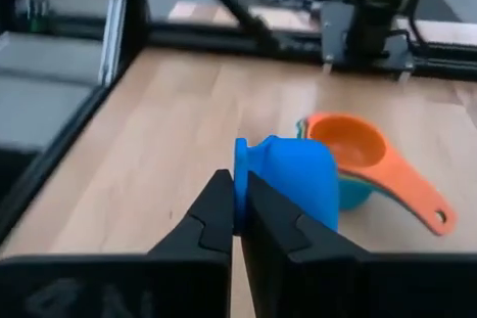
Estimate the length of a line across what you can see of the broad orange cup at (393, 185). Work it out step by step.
True size ~ 14.0 cm
Edge pixels: (321, 114), (442, 234)
Size in pixels = sqrt((442 - 321)**2 + (234 - 114)**2) = 170 px
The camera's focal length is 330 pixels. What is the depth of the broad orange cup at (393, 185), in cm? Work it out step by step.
Depth = focal length * true size / size in pixels = 330 * 14.0 / 170 = 27.2 cm
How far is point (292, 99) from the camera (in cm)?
44.7
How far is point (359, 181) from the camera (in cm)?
27.7
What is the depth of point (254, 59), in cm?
52.1
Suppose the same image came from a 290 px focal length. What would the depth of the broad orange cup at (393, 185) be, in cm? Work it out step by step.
Depth = focal length * true size / size in pixels = 290 * 14.0 / 170 = 23.9 cm
